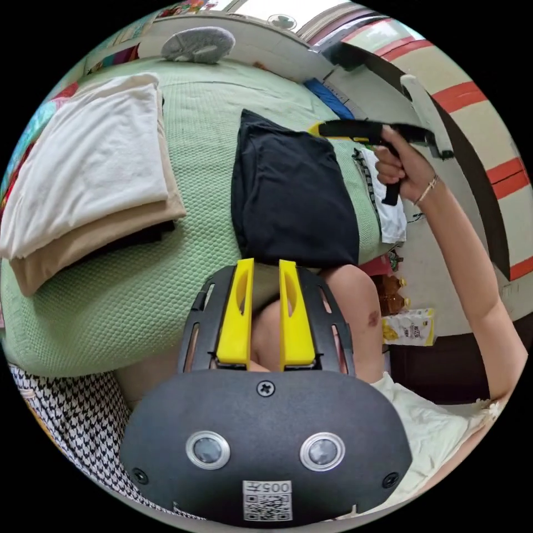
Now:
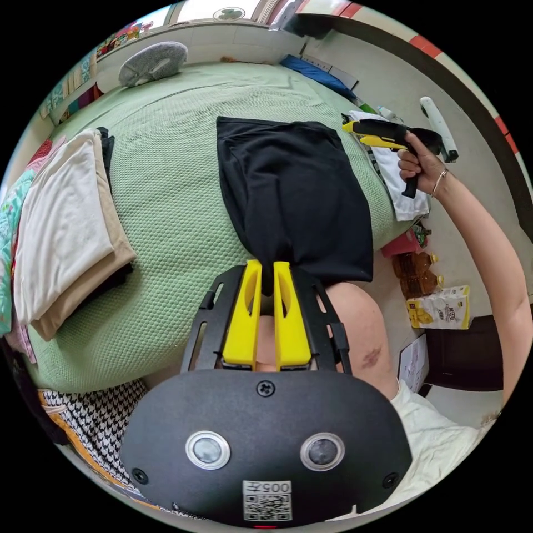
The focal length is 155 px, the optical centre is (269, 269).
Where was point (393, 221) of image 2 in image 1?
[379, 243]
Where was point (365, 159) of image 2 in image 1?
[363, 189]
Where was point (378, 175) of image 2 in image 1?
[372, 204]
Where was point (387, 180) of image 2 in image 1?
[379, 209]
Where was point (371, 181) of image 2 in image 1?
[368, 208]
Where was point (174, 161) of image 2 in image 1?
[228, 144]
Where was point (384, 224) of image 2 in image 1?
[373, 243]
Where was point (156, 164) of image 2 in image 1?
[211, 140]
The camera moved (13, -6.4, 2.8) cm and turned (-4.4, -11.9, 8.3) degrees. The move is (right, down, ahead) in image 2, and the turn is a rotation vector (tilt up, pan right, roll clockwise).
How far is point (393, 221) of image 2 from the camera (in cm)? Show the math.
Same point in image 1: (379, 243)
Lens distortion: too large to triangulate
Estimated depth: about 41.9 cm
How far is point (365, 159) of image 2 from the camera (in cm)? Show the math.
Same point in image 1: (363, 189)
Lens distortion: too large to triangulate
Estimated depth: about 41.9 cm
